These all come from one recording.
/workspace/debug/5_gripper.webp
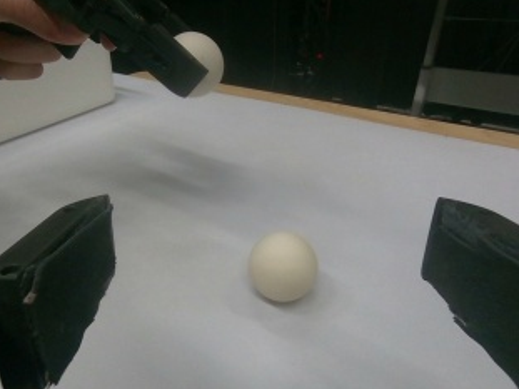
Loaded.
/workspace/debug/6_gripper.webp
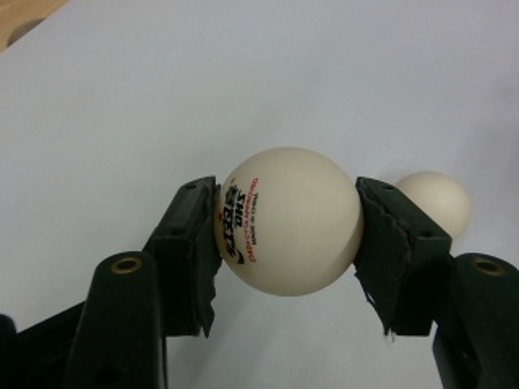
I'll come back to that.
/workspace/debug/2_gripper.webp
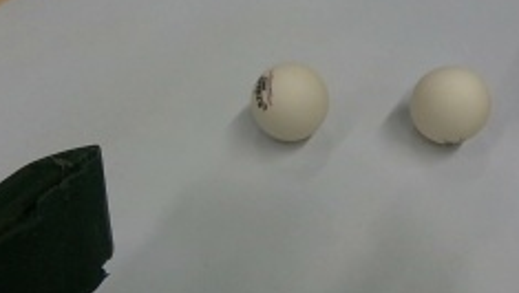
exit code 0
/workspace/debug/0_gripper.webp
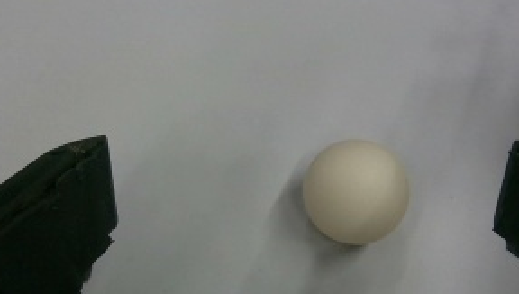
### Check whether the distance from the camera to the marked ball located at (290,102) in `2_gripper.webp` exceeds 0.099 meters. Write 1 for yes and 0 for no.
1

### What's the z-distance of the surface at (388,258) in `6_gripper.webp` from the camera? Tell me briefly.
The camera is 0.071 meters from the surface at (388,258) in `6_gripper.webp`.

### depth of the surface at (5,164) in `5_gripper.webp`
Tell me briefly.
About 0.359 meters.

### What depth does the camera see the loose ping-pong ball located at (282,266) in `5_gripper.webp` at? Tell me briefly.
It's 0.196 meters away.

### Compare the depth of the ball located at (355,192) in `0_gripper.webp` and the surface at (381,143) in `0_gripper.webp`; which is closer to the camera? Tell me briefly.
The ball located at (355,192) in `0_gripper.webp`, I think.

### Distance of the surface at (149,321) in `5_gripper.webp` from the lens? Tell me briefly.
The camera is 0.203 meters from the surface at (149,321) in `5_gripper.webp`.

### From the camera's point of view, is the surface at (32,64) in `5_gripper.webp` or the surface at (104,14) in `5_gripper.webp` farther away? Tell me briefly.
That would be the surface at (32,64) in `5_gripper.webp`.

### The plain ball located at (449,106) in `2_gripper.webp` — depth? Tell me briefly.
It's 0.224 meters away.

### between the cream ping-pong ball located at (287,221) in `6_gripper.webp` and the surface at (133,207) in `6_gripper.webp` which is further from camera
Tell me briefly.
The surface at (133,207) in `6_gripper.webp`, I'd say.

